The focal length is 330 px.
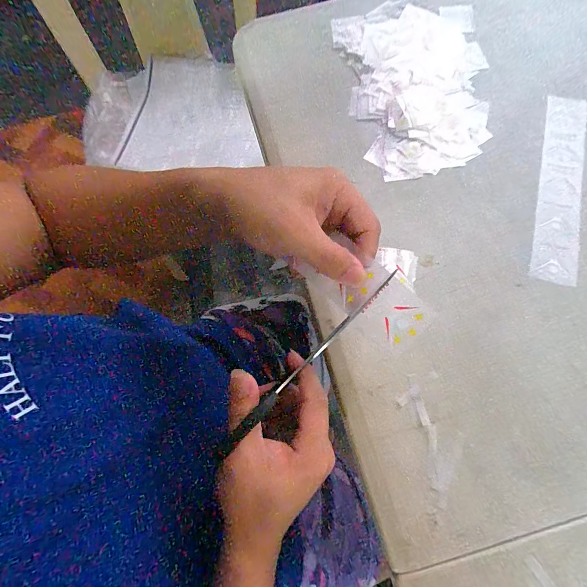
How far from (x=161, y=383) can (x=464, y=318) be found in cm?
26.2

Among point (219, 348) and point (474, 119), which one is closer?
point (219, 348)

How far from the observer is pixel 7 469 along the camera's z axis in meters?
0.201

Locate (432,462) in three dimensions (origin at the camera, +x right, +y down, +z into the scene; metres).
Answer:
(0.113, 0.136, 0.268)

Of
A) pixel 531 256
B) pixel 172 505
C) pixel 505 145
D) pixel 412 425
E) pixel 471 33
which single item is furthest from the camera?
pixel 471 33

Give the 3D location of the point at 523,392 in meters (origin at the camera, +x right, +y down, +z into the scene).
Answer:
(0.194, 0.083, 0.279)

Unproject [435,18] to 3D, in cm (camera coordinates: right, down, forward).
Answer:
(17.7, -34.2, 40.8)

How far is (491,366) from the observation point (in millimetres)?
286

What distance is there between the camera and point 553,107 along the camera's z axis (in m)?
0.367

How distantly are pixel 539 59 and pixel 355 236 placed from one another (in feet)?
1.247

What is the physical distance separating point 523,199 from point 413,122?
14.0 cm

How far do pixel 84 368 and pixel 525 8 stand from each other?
628 mm

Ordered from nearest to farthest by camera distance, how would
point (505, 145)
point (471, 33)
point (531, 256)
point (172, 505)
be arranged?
point (172, 505), point (531, 256), point (505, 145), point (471, 33)

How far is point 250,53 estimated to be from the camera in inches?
18.67

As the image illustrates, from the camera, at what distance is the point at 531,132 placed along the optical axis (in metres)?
0.358

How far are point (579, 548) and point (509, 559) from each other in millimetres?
54

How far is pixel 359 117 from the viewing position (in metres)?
0.372

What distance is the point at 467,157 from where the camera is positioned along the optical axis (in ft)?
1.153

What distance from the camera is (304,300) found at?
26.6 cm

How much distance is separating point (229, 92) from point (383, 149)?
0.603 meters

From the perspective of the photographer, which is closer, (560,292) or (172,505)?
(172,505)

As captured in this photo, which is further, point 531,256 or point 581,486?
point 531,256

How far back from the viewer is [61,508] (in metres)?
0.214
